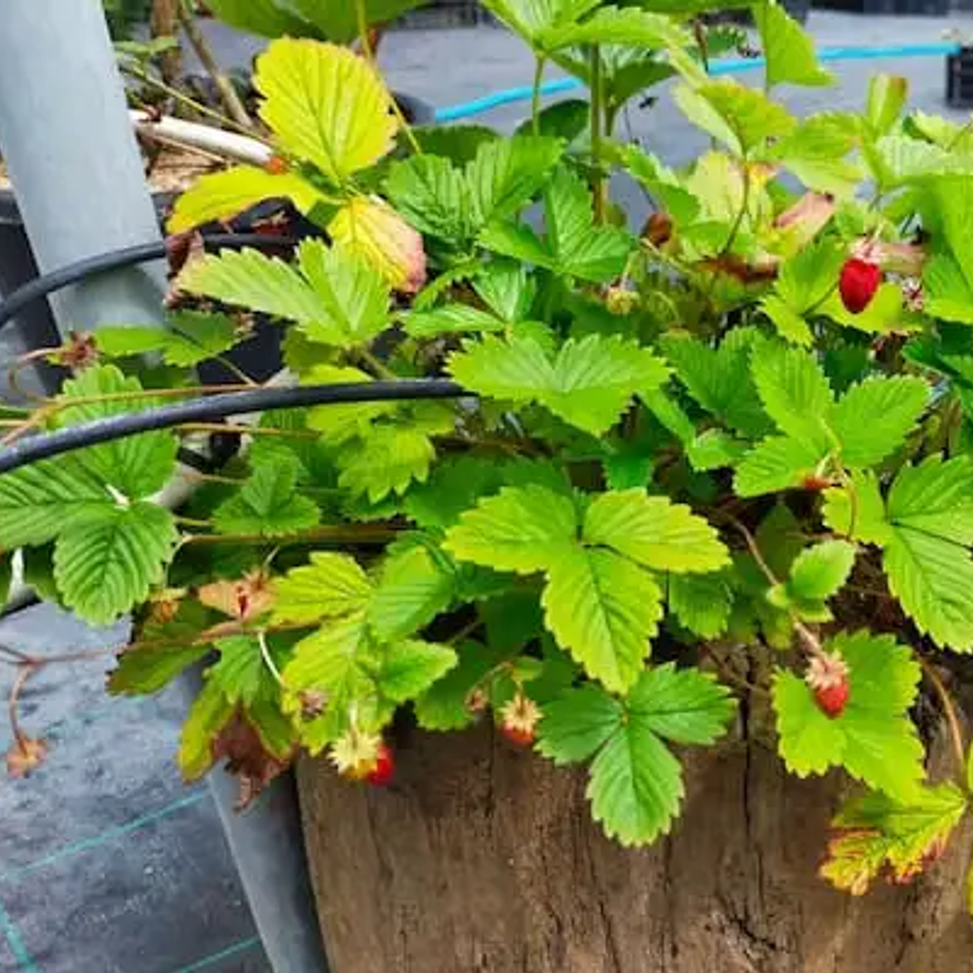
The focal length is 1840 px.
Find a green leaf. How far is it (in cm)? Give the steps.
Location: (563, 378)
Endpoints: (448, 366), (662, 383)
Span in the image = √((662 - 448)² + (383 - 366)²) = 215 px
Real span ≈ 6.8 cm
Distance = focal length · real span / span in the image = 1840 · 6.8 / 215 = 58.2 cm
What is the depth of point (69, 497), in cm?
59.7
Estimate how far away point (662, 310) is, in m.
0.643
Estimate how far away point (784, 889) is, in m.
0.638
